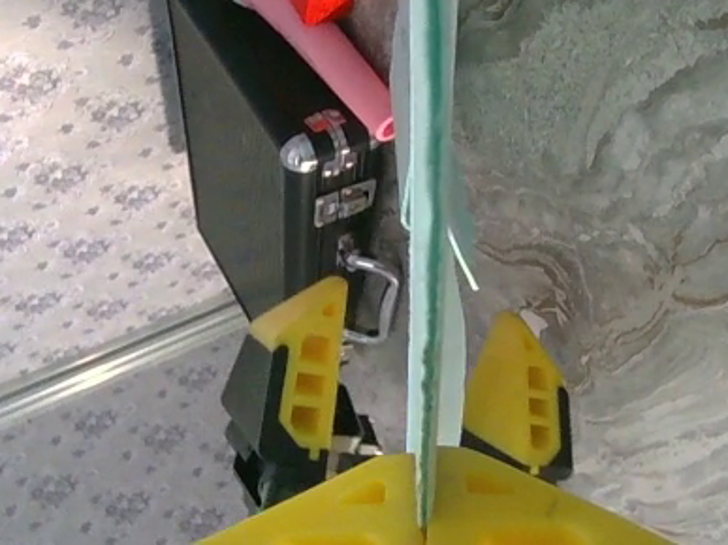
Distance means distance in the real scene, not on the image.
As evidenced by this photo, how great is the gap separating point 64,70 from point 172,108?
0.369 ft

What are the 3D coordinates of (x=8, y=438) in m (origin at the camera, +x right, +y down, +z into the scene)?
(-0.421, 0.196, 0.918)

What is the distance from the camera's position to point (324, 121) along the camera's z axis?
41.3cm

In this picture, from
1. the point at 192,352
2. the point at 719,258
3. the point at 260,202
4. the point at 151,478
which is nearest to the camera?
the point at 719,258

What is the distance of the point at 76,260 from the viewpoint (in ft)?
2.705

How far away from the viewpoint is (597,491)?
37.9cm

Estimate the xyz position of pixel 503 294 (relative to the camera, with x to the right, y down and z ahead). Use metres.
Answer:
(0.074, 0.011, 0.388)

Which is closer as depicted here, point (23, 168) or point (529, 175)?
point (529, 175)

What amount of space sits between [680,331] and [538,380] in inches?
2.40

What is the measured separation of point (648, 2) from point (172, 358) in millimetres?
861

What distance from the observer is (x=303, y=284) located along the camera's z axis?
0.505 metres

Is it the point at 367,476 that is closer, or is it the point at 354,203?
the point at 367,476

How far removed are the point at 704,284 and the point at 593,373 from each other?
95mm

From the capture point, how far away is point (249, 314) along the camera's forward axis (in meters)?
0.656

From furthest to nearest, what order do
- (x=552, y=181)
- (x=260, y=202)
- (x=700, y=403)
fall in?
(x=260, y=202), (x=552, y=181), (x=700, y=403)

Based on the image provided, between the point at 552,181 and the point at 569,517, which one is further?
the point at 552,181

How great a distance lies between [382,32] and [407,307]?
0.640 ft

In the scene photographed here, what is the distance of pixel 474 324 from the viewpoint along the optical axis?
0.432 metres

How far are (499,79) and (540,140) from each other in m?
0.033

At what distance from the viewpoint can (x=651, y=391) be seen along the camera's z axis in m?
0.308

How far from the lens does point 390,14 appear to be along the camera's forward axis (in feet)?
1.243

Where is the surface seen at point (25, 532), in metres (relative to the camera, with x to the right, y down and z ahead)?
(-0.371, 0.285, 0.857)

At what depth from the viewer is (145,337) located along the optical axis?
0.980 metres
